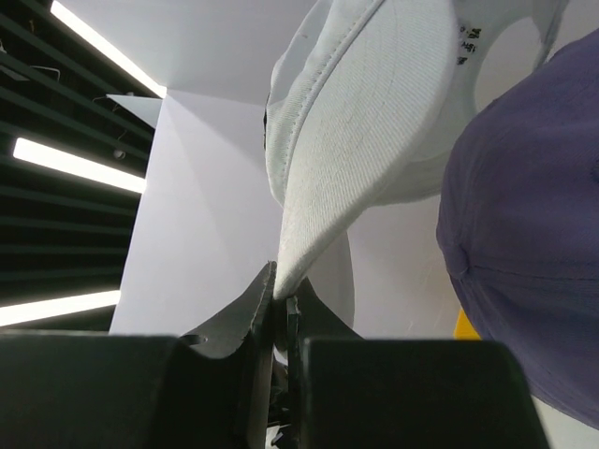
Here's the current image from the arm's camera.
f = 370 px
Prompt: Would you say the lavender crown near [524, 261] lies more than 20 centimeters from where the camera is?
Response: No.

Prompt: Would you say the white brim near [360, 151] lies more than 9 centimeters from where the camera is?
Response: Yes.

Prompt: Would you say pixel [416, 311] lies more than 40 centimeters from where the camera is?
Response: Yes.

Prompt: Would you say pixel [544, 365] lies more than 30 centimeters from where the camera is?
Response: No.

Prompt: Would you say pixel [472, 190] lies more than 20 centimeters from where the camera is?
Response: No.

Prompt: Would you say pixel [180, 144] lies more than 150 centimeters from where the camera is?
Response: No.

